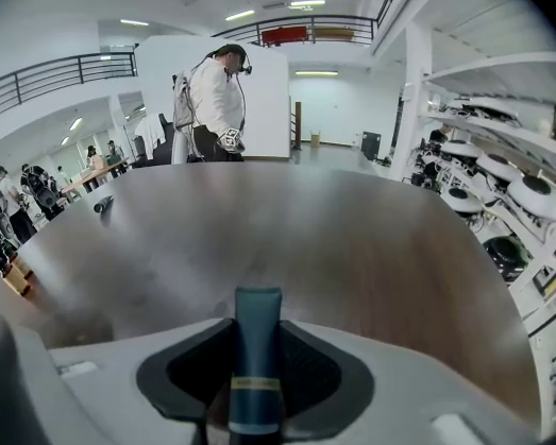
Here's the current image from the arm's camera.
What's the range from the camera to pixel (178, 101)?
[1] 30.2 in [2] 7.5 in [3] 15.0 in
[1]

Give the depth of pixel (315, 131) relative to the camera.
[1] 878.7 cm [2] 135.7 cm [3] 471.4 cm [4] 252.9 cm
[3]

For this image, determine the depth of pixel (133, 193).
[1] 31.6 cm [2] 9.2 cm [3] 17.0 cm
[1]

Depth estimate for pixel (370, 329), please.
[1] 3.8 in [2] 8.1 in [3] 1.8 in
[1]

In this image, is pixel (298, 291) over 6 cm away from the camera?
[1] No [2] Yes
[2]

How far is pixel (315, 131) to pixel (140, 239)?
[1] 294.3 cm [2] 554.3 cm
[2]

